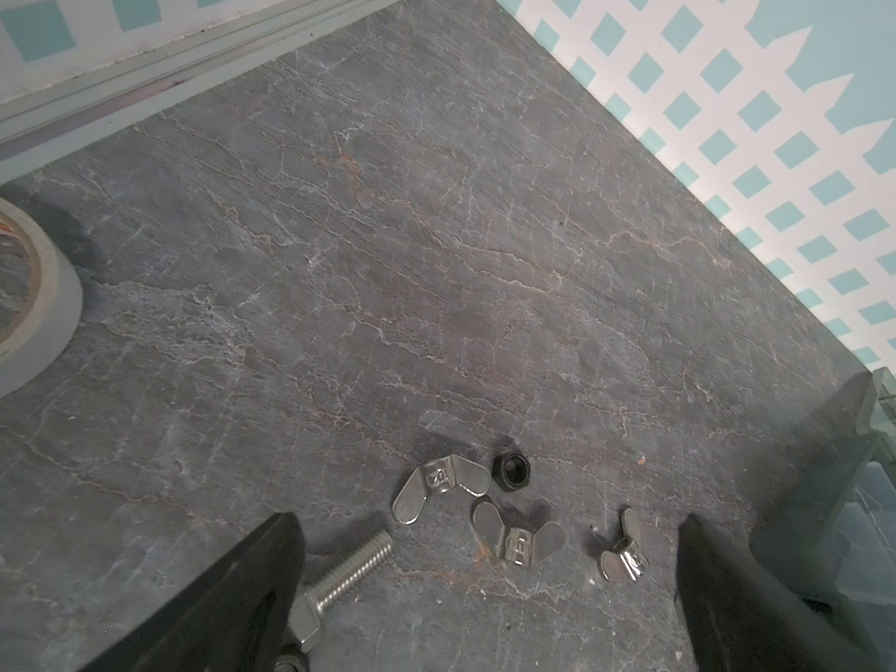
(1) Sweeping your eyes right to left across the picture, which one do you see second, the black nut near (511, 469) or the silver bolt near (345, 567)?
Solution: The silver bolt.
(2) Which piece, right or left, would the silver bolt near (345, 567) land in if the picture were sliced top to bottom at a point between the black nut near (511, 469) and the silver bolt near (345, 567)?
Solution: Left.
